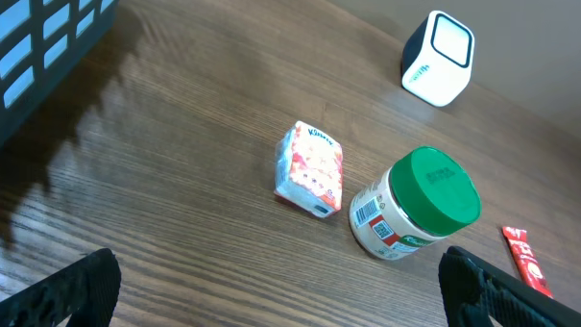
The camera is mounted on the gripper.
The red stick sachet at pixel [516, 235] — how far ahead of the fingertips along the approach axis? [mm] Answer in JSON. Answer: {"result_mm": 217}
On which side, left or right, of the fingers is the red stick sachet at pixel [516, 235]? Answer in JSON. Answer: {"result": "right"}
